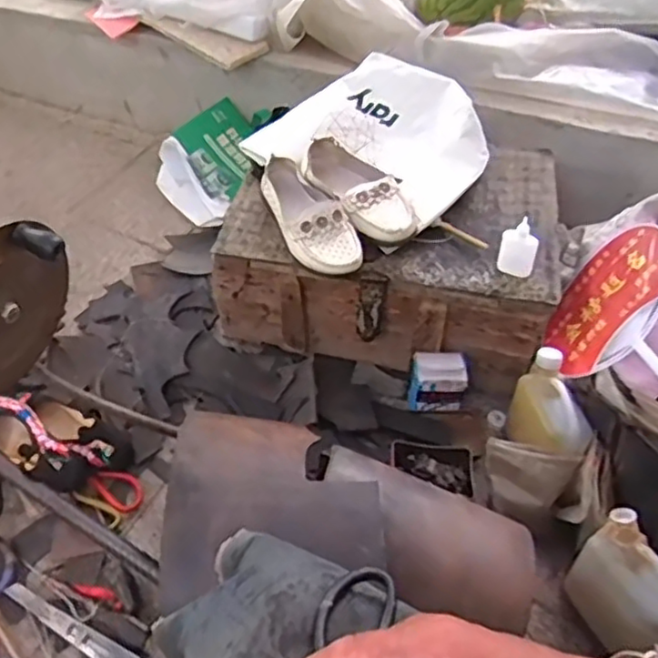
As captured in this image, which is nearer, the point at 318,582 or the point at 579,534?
the point at 318,582

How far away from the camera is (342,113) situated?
3.299ft

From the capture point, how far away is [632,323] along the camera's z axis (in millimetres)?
779

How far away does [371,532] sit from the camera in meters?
0.69

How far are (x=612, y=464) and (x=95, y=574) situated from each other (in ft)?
2.10

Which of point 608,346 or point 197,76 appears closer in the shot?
point 608,346

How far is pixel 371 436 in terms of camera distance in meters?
0.98

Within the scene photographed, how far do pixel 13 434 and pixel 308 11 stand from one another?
2.883 ft

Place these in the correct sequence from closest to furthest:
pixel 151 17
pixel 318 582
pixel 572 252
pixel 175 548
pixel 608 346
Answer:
pixel 318 582 < pixel 175 548 < pixel 608 346 < pixel 572 252 < pixel 151 17

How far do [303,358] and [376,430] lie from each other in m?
0.17

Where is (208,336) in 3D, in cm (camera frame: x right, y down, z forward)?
(-20.1, 1.1, 108.4)

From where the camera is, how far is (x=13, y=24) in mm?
1444

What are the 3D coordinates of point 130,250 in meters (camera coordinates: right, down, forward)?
(-0.383, -0.151, 1.228)

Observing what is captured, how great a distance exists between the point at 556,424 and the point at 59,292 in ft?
1.97

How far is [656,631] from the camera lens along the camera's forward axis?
0.70 metres

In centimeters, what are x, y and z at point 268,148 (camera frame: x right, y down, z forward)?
(-9.7, -28.7, 101.5)

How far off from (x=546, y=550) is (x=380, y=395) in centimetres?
30.2

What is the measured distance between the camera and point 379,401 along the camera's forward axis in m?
1.02

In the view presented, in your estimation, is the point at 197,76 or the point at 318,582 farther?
the point at 197,76

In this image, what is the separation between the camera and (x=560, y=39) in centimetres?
101.0

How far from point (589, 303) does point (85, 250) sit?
89.9 cm

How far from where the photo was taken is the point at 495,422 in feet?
3.25

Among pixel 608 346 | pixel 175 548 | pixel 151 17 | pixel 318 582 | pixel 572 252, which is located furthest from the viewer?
pixel 151 17
